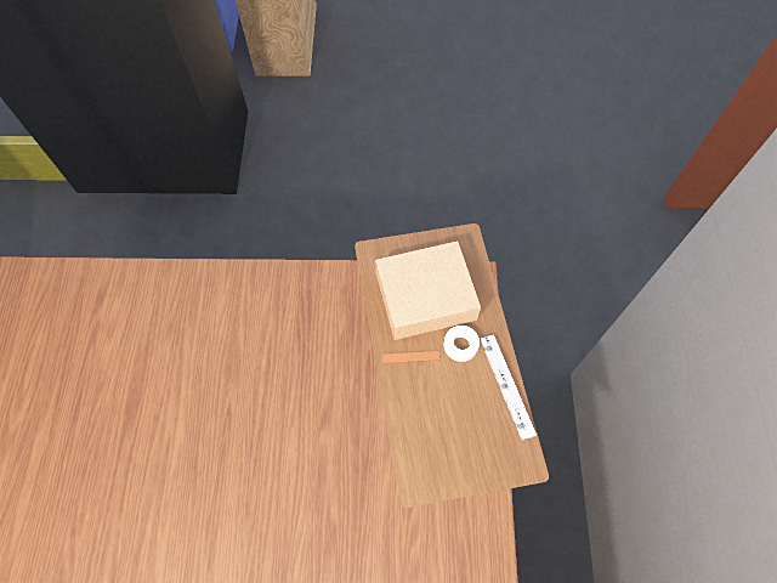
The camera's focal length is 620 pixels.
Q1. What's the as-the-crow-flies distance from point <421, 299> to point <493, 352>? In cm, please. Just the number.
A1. 16

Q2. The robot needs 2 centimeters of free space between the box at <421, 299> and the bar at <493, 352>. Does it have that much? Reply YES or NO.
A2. YES

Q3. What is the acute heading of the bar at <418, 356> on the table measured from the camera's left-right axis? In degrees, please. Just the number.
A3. 3

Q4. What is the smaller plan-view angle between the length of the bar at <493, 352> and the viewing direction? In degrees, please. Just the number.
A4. 17

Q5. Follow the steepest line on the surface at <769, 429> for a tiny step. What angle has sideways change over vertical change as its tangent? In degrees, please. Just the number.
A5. 0

